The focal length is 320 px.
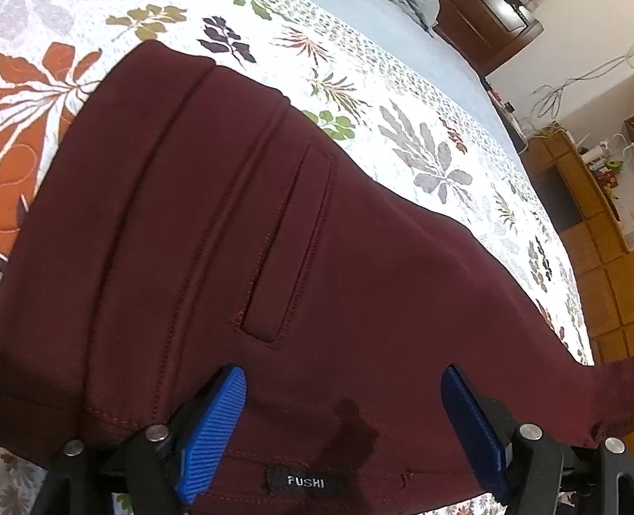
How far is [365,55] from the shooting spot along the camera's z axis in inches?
18.09

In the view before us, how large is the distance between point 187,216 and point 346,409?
0.339 ft

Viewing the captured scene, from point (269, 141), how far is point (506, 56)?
210.5 cm

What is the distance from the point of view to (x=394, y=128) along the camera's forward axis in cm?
35.7

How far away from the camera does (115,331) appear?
0.09m

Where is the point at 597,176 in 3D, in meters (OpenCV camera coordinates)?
(2.152, -0.706, 1.744)

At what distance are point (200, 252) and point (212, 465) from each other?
0.240ft

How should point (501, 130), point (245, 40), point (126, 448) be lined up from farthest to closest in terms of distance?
point (501, 130), point (245, 40), point (126, 448)

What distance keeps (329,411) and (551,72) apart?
8.283 ft

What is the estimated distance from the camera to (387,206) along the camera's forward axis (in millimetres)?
188

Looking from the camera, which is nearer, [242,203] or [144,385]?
[144,385]

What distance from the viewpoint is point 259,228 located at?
13.4 cm

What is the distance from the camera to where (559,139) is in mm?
1755

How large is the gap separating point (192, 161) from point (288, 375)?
0.09m

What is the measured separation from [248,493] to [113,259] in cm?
9.1

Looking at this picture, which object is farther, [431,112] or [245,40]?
[431,112]

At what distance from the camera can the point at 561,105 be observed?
66.79 inches

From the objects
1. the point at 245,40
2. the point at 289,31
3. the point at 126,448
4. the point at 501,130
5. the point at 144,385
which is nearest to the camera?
the point at 126,448

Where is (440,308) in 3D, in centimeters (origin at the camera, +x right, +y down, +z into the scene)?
(7.6, 3.1, 18.7)

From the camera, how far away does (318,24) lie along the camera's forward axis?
438mm

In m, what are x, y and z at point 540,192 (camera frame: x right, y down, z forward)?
(1.513, -0.482, 1.798)

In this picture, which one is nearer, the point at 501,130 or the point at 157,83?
the point at 157,83

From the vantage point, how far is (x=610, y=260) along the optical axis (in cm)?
119.8
